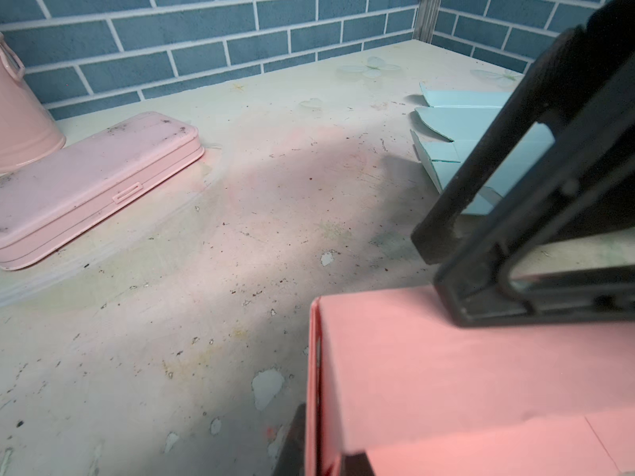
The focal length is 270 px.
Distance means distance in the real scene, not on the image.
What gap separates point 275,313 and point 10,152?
34.8 centimetres

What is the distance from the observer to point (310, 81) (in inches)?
19.29

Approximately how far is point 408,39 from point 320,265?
2.388 ft

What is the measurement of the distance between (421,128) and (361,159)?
117 millimetres

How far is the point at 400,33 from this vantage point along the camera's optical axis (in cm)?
68.5

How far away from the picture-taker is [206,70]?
1.622 ft

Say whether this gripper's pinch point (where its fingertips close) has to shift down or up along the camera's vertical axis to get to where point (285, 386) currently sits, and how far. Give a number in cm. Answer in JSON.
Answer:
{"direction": "down", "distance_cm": 2.5}

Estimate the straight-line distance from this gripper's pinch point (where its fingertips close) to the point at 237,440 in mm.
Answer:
77

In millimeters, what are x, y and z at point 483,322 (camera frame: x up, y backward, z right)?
(-20, -66, 42)

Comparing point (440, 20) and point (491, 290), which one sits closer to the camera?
point (491, 290)

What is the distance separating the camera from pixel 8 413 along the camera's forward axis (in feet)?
0.480

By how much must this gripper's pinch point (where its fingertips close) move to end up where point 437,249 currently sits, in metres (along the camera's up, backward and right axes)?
(0.053, -0.017, 0.048)

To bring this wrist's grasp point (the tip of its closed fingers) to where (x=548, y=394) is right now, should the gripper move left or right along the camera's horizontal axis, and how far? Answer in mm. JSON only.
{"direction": "right", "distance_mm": 49}

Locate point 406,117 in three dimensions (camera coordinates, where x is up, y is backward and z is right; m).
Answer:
(0.159, -0.395, 0.128)

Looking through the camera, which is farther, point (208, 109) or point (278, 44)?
point (278, 44)

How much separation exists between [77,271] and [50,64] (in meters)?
0.345

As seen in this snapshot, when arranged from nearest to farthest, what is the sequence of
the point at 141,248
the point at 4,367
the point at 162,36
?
1. the point at 4,367
2. the point at 141,248
3. the point at 162,36

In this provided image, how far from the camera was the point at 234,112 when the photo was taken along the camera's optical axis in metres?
0.406

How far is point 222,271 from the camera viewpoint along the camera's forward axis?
0.212 m

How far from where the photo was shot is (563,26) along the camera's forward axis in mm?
500

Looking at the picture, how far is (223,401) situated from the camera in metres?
0.150

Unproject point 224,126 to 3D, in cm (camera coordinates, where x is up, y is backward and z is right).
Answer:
(13.9, -37.6, -12.7)

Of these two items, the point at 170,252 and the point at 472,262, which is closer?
the point at 472,262

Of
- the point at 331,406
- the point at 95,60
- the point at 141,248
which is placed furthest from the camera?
the point at 95,60

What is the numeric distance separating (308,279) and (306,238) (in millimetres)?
41

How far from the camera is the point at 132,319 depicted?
18.5 cm

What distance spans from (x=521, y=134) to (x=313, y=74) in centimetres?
48.9
